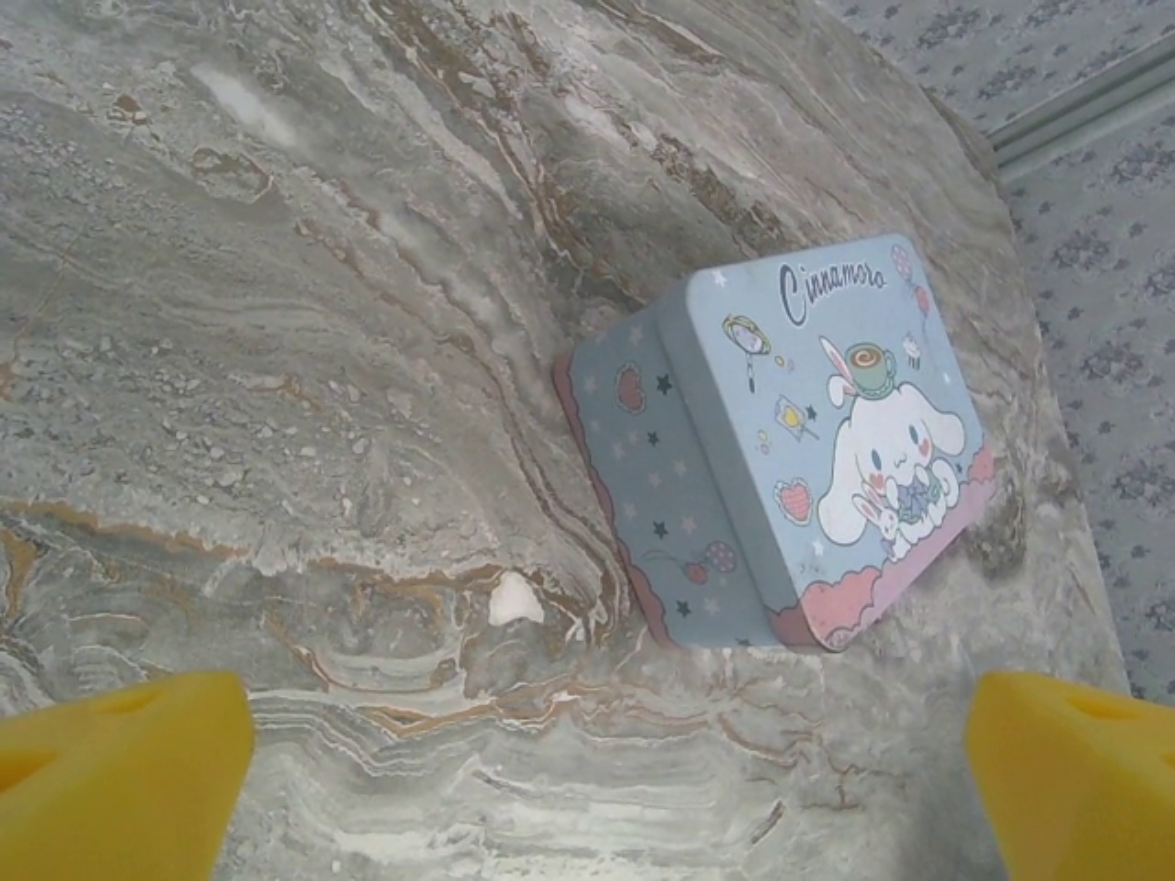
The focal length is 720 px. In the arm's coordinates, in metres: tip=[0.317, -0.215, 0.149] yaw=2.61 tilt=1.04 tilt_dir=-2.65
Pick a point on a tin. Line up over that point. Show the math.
Tin: pixel (810, 441)
Where the gripper would land: (260, 711)
Offset right in the image ≈ 0.136 m
Offset up in the image ≈ 0.086 m
Image right, in the arm's axes = (cos(yaw), sin(yaw)) = (cos(2.61), sin(2.61)) = (-0.862, 0.507)
Image up, in the arm's axes = (-sin(yaw), cos(yaw)) = (-0.507, -0.862)
Move = offset right · image right + offset up · image up = 0.136 · (-0.862, 0.507) + 0.086 · (-0.507, -0.862) = (-0.161, -0.005) m
Target = tip + move = (0.317, -0.215) + (-0.161, -0.005) = (0.156, -0.220) m
Length of the move = √((-0.161)² + (-0.005)²) = 0.161 m
Lined up already (within 0.02 m)? 0.161 ≥ 0.02, so no
